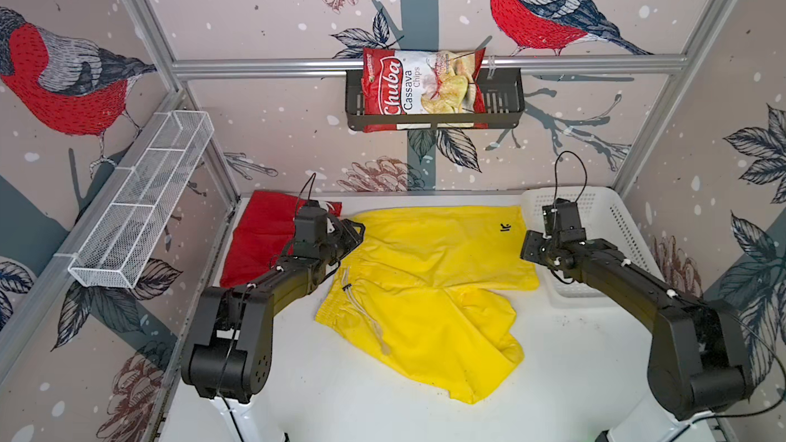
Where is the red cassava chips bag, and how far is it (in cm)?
(396, 83), 90.7 cm
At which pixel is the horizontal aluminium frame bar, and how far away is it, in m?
(497, 66), 0.935 m
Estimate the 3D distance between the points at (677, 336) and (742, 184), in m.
0.53
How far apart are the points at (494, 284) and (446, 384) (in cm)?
27.7
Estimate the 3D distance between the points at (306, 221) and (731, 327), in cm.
65.3
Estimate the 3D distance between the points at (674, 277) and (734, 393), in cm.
63.3
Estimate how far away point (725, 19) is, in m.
0.87
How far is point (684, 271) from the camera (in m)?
0.99
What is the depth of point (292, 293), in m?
0.66
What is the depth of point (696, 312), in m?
0.51
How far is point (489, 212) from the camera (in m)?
1.19
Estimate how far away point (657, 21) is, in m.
0.91
